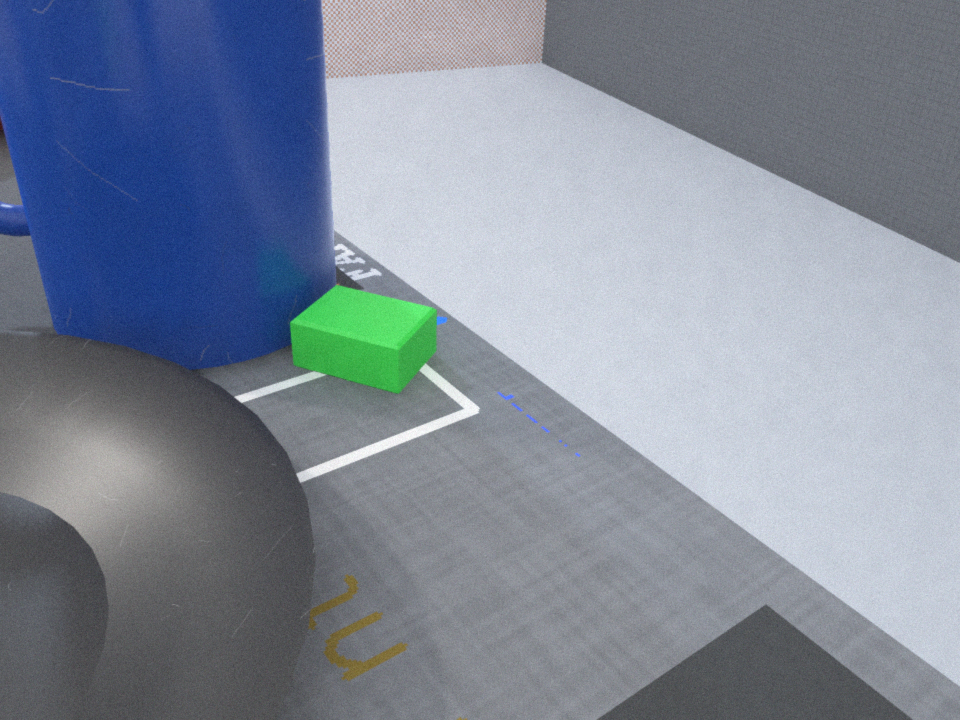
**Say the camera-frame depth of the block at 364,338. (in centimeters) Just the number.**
24.1

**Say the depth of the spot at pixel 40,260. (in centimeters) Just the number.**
24.7

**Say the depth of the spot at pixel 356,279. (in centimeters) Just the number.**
30.6

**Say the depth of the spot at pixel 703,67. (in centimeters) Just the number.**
313.2

